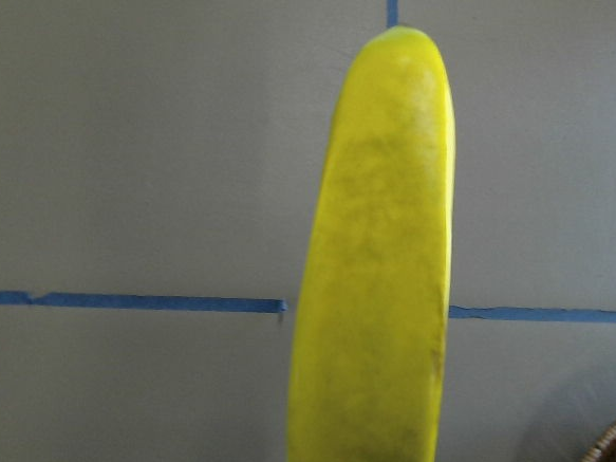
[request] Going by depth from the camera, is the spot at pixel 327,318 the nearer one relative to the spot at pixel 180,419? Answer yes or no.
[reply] Yes
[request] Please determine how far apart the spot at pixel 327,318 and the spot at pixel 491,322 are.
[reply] 29.8 centimetres
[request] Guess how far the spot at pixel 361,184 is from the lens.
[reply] 11.7 centimetres
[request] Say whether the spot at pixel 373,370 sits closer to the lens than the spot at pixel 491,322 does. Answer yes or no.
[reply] Yes
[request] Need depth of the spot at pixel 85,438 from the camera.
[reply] 33.1 centimetres
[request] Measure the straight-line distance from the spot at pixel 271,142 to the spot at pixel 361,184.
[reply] 28.9 centimetres
